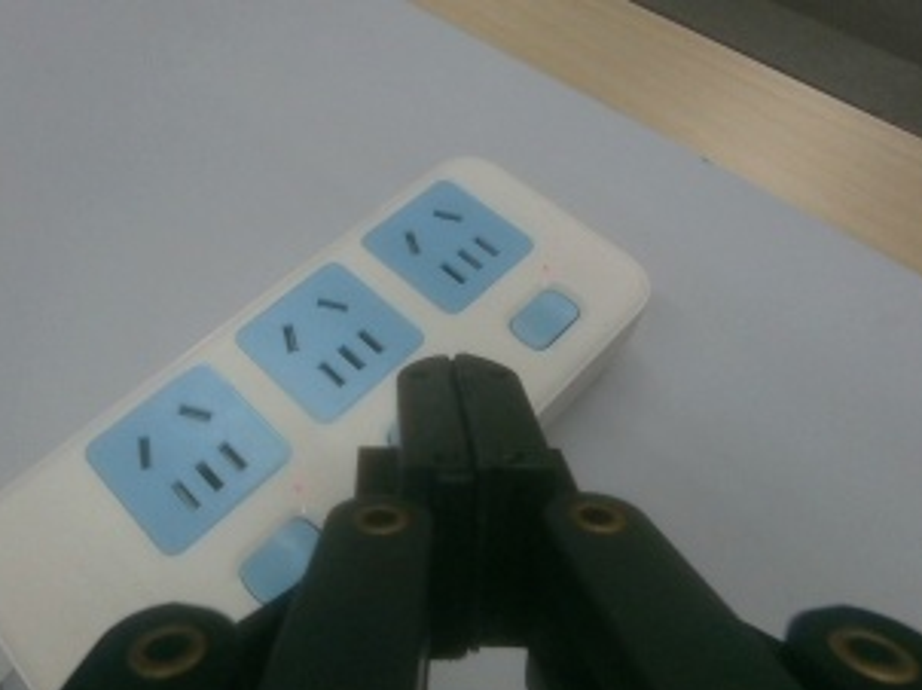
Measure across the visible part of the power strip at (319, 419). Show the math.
Real size ≈ 16.5 cm
Edge pixels: (8, 647), (585, 225)
Size in the image = √((585 - 8)² + (647 - 225)²) = 715 px
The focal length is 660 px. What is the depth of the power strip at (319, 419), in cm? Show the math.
Depth = focal length · real size / size in the image = 660 · 16.5 / 715 = 15.2 cm
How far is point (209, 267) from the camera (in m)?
0.21
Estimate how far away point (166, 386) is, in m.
0.15
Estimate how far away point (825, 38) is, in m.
1.45
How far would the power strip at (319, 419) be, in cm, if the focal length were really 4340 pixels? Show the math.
Depth = focal length · real size / size in the image = 4340 · 16.5 / 715 = 100.2 cm
